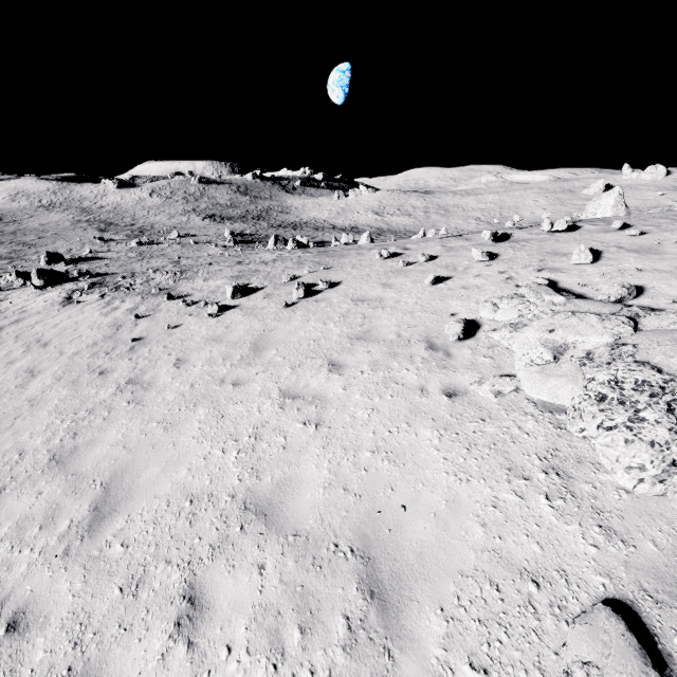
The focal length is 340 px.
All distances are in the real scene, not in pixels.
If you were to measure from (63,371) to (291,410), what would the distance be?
23.5ft

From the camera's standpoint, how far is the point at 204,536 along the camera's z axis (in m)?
4.24

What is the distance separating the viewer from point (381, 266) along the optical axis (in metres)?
11.9

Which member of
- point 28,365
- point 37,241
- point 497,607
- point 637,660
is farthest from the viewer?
point 37,241

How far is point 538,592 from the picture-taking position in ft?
9.95

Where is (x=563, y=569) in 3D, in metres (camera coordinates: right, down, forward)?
(2.08, 2.14, 3.13)

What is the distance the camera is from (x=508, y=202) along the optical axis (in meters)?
65.7

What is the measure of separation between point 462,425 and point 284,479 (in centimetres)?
261

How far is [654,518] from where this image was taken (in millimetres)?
3287

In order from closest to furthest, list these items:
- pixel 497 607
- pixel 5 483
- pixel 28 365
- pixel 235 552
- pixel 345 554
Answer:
pixel 497 607 < pixel 345 554 < pixel 235 552 < pixel 5 483 < pixel 28 365

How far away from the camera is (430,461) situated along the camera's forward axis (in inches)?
173

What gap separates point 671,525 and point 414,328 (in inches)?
191

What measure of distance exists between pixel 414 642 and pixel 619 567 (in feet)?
6.44

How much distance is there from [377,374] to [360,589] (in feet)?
11.1

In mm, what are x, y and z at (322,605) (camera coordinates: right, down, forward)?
(-162, 2632, 3336)

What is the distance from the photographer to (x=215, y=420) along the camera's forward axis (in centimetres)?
611

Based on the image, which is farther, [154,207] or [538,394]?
[154,207]

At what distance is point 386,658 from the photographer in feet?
9.51

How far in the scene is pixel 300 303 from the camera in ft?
34.0

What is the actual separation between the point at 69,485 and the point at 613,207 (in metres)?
31.2

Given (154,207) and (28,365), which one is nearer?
(28,365)

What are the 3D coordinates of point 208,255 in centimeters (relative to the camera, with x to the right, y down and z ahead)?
(-1107, -709, 2892)

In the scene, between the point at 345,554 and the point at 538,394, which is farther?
the point at 538,394
